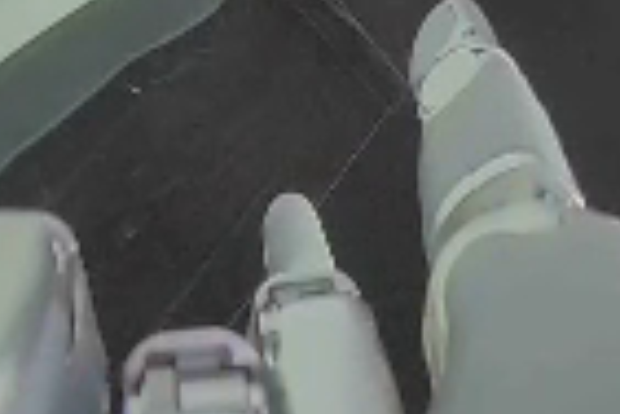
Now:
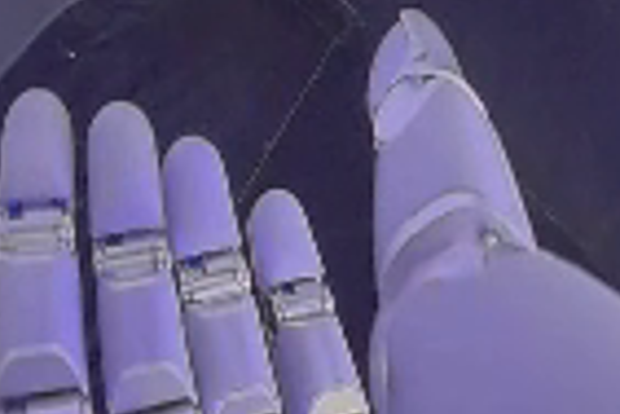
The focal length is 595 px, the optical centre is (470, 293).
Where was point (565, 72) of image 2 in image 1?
[607, 168]
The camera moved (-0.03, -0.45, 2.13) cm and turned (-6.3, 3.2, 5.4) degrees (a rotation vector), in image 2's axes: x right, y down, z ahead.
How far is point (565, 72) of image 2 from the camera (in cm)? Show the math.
Match in image 1: (607, 168)
Lens distortion: too large to triangulate
Depth ≈ 103.5 cm
